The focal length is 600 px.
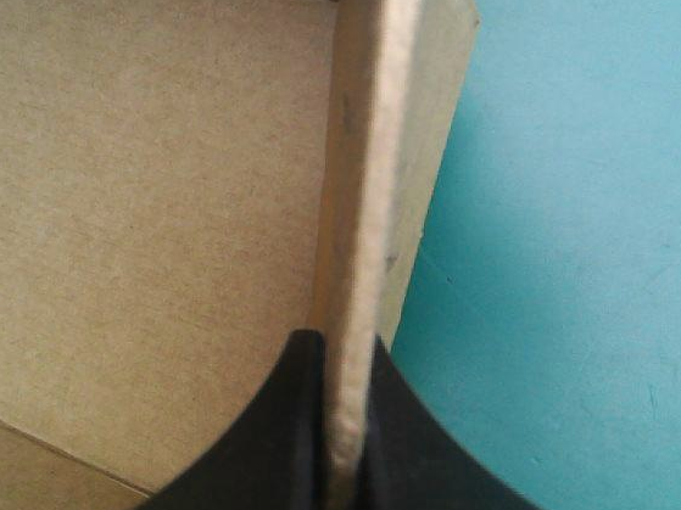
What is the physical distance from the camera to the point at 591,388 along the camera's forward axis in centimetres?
22.8

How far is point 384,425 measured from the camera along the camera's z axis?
0.086 meters

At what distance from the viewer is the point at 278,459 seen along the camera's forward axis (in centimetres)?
7.7

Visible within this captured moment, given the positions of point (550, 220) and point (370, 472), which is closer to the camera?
point (370, 472)

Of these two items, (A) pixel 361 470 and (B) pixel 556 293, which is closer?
(A) pixel 361 470

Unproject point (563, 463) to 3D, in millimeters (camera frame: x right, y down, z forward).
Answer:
(82, 77, 231)

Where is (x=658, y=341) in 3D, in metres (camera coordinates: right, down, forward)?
(0.113, 0.031, 0.222)

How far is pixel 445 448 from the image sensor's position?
81 mm

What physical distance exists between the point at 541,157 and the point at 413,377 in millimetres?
98

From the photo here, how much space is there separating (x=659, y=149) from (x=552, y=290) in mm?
63

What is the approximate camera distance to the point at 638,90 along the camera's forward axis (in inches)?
8.59

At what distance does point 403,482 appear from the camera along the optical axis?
0.238ft

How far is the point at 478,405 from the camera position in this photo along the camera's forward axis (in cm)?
23.7

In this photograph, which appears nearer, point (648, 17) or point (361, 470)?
point (361, 470)

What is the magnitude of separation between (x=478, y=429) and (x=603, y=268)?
77 mm

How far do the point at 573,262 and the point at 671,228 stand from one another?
35 millimetres

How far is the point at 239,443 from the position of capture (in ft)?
0.264

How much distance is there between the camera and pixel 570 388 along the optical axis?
22.9cm

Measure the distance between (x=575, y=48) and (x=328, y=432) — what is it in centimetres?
18.6

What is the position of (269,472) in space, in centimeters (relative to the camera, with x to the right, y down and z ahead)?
(-0.8, 2.6, 7.4)

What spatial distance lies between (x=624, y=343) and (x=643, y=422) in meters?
0.029
